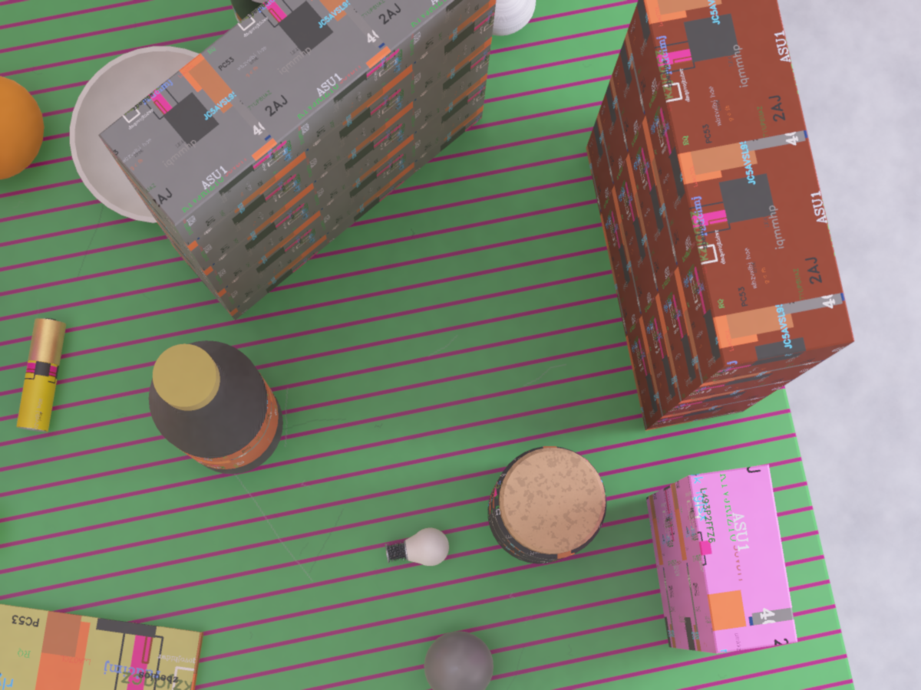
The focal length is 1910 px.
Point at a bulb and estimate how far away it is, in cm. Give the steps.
Position in the image: (420, 548)
Edges: (385, 547), (448, 547)
Size in pixels = 448 - 385 = 63 px
Real size: about 3.7 cm
Distance from the camera = focal length * real size / size in pixels = 1910 * 3.7 / 63 = 112.2 cm
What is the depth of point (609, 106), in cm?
103.0
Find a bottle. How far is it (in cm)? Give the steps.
Position in the image: (215, 406)
Edges: (175, 445), (254, 366)
Size in pixels = sqrt((254 - 175)^2 + (445 - 366)^2) = 112 px
Real size: about 5.7 cm
Distance from the camera = focal length * real size / size in pixels = 1910 * 5.7 / 112 = 97.2 cm
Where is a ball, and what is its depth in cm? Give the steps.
Position in the image: (458, 662)
Edges: (424, 660), (492, 660)
Size in pixels = 492 - 424 = 68 px
Real size: about 3.8 cm
Distance from the camera = focal length * real size / size in pixels = 1910 * 3.8 / 68 = 106.7 cm
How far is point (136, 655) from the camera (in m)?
1.098
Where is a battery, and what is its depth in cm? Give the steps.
Position in the image: (41, 375)
Edges: (31, 430), (51, 318)
Size in pixels = sqrt((51 - 31)^2 + (430 - 318)^2) = 114 px
Real size: about 6.6 cm
Distance from the camera = focal length * real size / size in pixels = 1910 * 6.6 / 114 = 110.6 cm
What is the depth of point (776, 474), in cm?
113.1
